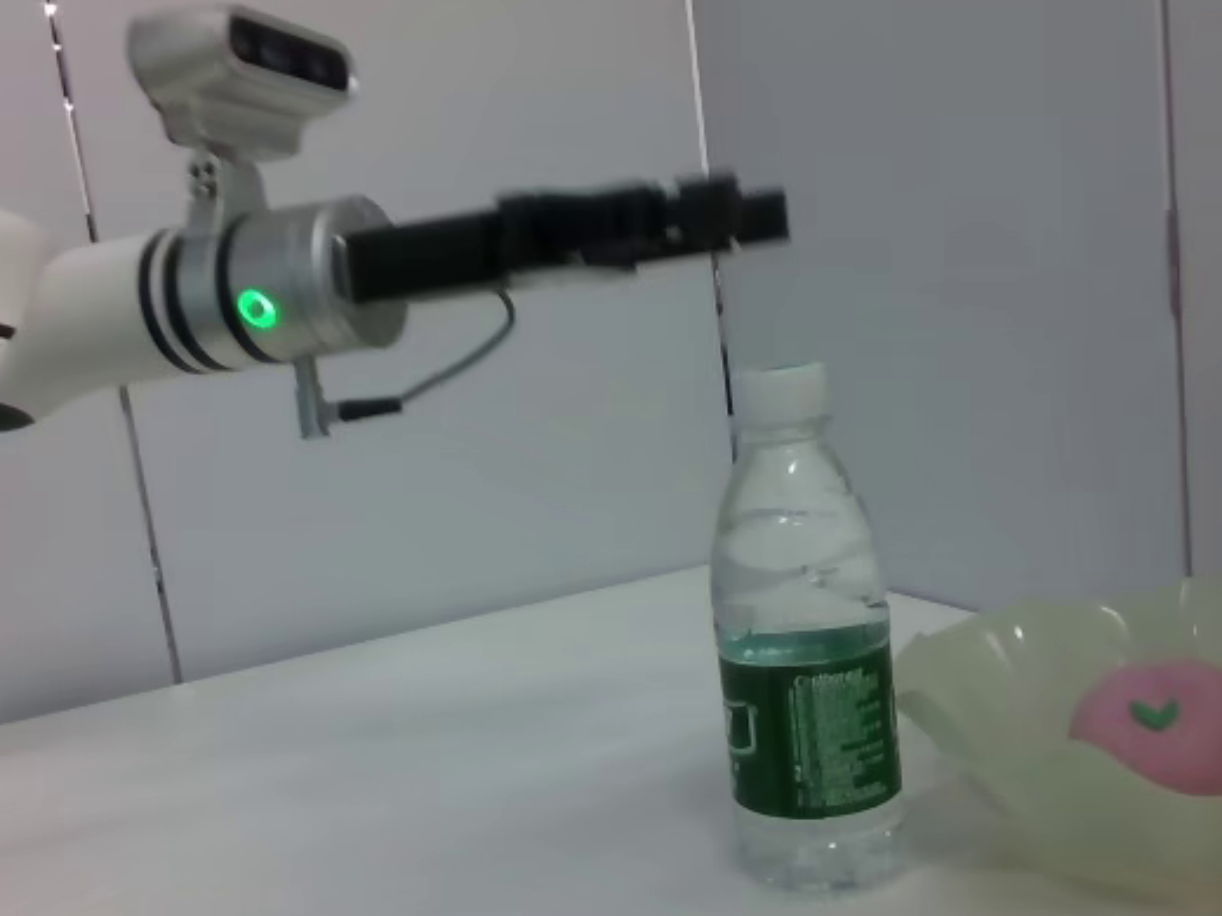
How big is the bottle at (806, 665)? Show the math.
Actual size ≈ 17.7 cm
Endpoints: (776, 370), (830, 890)
Size in the image = √((830 − 776)² + (890 − 370)²) = 523 px
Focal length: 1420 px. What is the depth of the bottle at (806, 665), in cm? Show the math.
Distance from the camera = focal length × actual size ÷ size in the image = 1420 × 17.7 ÷ 523 = 48.1 cm
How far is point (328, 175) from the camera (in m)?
0.879
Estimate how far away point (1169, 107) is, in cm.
63.3
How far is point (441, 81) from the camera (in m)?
0.899
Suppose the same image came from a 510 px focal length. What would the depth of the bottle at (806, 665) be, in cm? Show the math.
Distance from the camera = focal length × actual size ÷ size in the image = 510 × 17.7 ÷ 523 = 17.3 cm
